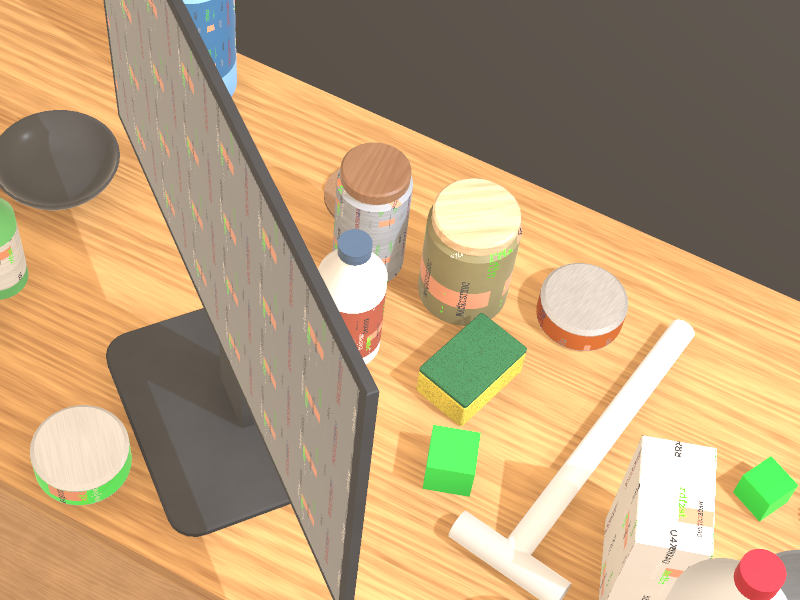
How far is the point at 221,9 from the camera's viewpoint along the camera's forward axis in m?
1.415

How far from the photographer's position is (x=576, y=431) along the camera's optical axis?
133.0 cm

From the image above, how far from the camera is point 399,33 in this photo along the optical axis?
1.861 metres

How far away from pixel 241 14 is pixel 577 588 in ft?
3.447

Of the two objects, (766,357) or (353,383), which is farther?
(766,357)

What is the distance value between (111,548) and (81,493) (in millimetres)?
62

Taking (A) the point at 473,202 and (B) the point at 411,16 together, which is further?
(B) the point at 411,16

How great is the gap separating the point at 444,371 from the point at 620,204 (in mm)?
671

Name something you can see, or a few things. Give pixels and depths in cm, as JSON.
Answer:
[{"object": "can", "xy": [81, 455], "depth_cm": 124.0}, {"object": "jar", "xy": [375, 200], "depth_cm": 129.3}]

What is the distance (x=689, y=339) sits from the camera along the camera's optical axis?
1.377m

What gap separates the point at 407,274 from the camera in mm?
1417

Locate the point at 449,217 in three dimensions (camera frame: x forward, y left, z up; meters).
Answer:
(1.299, -0.045, 0.075)

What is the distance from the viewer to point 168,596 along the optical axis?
1.884m

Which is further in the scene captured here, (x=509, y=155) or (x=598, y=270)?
(x=509, y=155)

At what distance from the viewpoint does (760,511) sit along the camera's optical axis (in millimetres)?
1281

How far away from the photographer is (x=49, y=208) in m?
1.395

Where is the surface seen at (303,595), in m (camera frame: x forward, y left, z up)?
(1.220, 0.082, -0.251)

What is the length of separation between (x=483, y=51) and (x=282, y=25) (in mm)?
310
